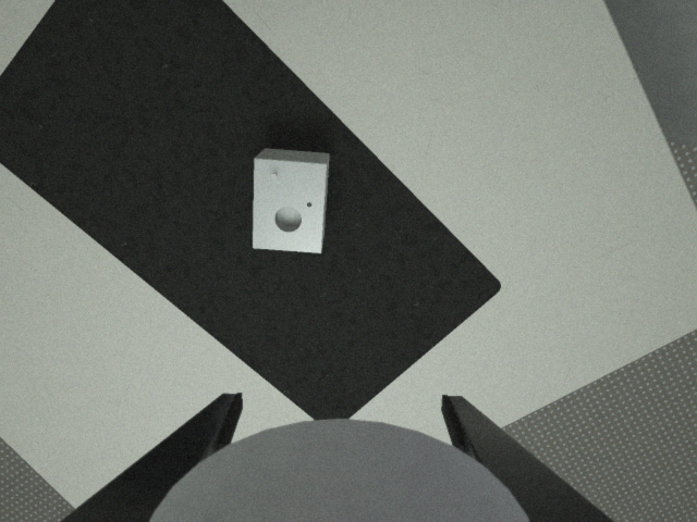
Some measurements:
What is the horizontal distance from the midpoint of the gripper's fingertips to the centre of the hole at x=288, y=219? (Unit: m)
roughly 0.055 m

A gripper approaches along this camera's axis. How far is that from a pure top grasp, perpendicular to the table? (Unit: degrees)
roughly 20°

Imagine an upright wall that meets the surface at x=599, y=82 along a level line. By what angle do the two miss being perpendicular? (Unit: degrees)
roughly 0°

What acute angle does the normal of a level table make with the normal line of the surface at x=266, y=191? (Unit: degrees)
roughly 0°

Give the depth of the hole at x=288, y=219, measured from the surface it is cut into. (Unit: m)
roughly 0.016 m

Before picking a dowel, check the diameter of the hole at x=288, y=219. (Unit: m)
roughly 0.022 m

